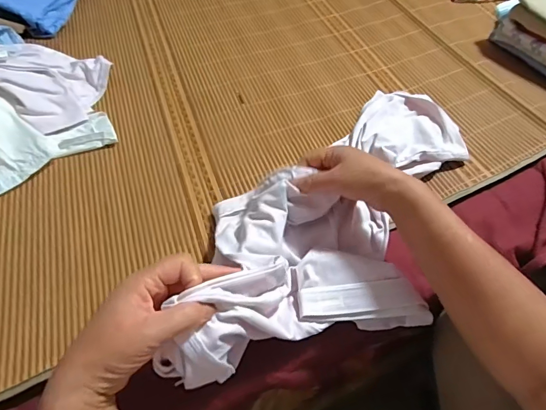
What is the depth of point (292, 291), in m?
0.377
